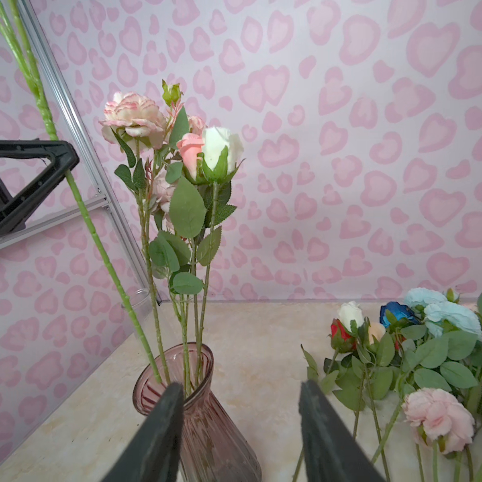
**In your own frame, how far and which ways do you need to move to touch the pale pink bloom @ [433, 409] (inches)?**
Travel 9.5 in to the right, 9.2 in down and 5.7 in forward.

**What is the projected distance from the fingertips to the vase @ [216, 452] along the approach direction (inches)?**
Roughly 4.7 in ahead of the tips.

**side-to-side offset of the vase @ [216, 452] from fingertips
Use inches.**
That's 1.0 in to the left.

